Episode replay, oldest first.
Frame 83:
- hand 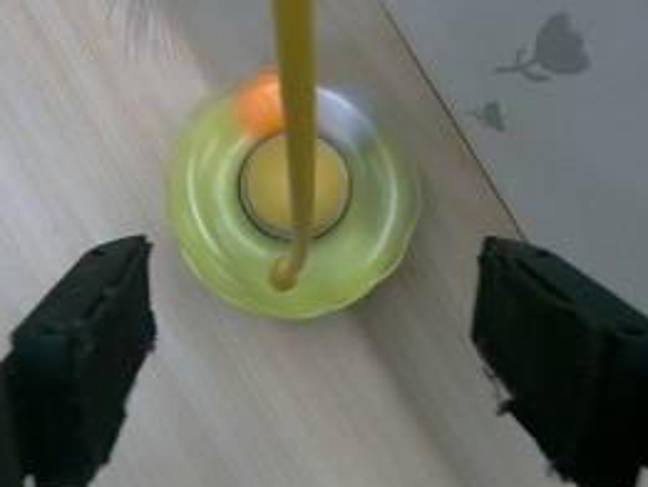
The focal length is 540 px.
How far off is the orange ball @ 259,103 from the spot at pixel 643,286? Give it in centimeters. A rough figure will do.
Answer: Around 14 cm.
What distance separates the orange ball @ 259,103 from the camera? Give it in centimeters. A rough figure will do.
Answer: Around 18 cm.
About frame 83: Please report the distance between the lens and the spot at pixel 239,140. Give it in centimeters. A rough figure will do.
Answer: Around 18 cm.
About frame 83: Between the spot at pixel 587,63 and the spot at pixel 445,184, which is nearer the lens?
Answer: The spot at pixel 587,63.
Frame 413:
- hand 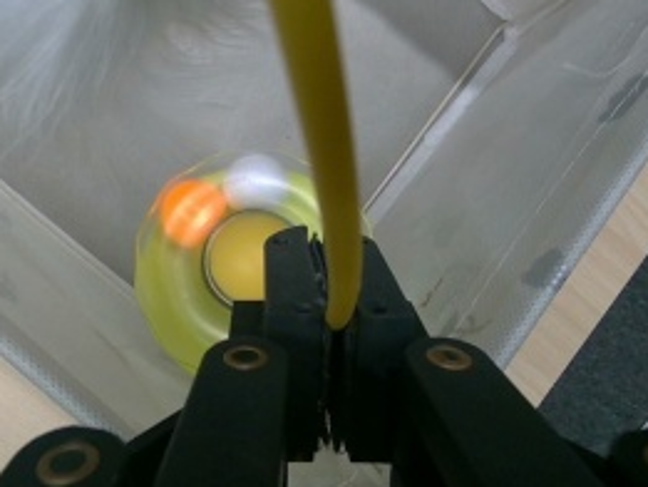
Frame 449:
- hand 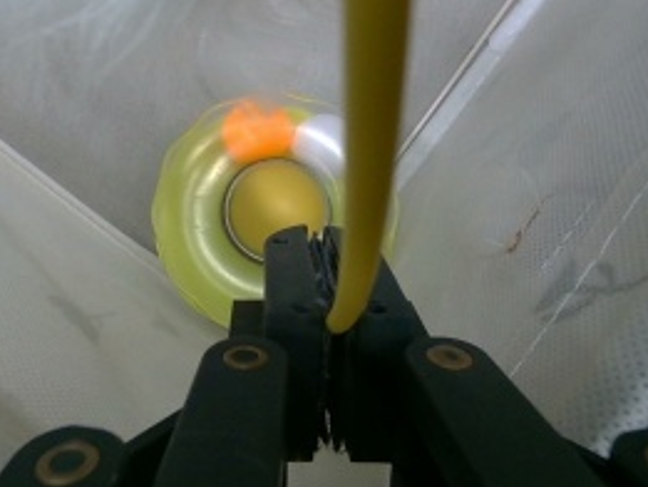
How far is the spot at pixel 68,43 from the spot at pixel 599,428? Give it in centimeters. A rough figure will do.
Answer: Around 26 cm.
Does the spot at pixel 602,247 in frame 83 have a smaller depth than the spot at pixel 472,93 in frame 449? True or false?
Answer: True.
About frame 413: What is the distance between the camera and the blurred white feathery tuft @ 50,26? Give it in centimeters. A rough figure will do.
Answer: Around 29 cm.
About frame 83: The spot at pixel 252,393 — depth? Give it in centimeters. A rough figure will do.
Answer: Around 22 cm.
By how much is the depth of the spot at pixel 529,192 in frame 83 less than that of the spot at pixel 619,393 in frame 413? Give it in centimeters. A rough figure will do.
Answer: 87 cm.
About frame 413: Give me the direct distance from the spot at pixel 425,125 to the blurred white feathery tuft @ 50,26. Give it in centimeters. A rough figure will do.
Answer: Around 22 cm.
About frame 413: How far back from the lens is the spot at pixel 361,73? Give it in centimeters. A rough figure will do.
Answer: Around 32 cm.
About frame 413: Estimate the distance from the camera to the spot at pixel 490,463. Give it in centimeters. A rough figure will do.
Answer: Around 6 cm.
